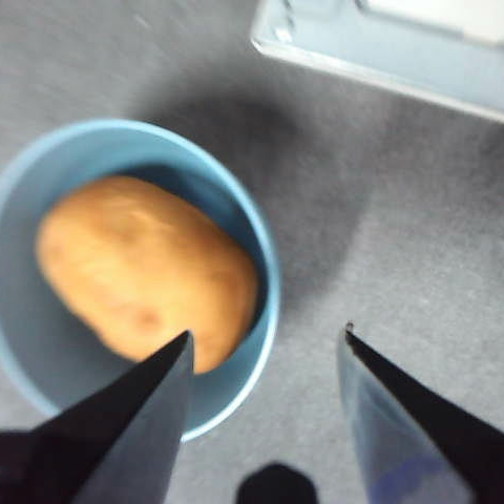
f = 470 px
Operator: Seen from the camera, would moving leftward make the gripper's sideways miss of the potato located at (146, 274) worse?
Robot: no
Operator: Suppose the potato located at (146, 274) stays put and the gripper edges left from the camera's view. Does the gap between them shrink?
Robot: yes
